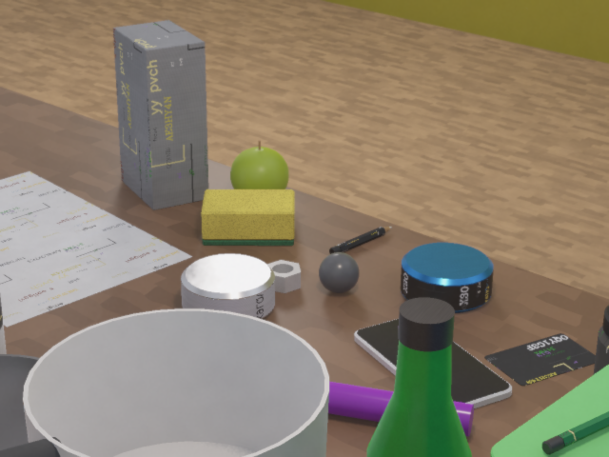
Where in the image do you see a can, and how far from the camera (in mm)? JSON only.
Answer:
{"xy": [229, 286], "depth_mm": 1152}

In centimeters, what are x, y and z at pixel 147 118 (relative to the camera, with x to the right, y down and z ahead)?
(-16.2, -11.4, 134.3)

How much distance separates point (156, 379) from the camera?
3.155ft

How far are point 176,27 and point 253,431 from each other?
562mm

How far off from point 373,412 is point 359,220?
1.276 ft

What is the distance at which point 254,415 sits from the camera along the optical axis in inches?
37.93

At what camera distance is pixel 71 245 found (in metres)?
1.30

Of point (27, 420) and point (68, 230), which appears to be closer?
point (27, 420)

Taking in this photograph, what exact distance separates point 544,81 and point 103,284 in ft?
9.01

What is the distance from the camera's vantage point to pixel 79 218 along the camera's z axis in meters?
1.36

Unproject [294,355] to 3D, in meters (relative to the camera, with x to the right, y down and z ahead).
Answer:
(-0.007, 0.089, 0.915)

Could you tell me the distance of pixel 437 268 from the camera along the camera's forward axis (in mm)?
1185

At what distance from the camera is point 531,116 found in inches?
138.13

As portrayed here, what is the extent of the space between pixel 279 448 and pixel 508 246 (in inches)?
80.23

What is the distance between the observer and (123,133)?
1.42 m

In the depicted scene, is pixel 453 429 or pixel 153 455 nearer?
pixel 453 429

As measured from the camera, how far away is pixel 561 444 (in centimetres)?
77.5

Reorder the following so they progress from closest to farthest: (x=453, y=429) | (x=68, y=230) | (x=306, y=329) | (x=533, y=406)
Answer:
(x=453, y=429) → (x=533, y=406) → (x=306, y=329) → (x=68, y=230)
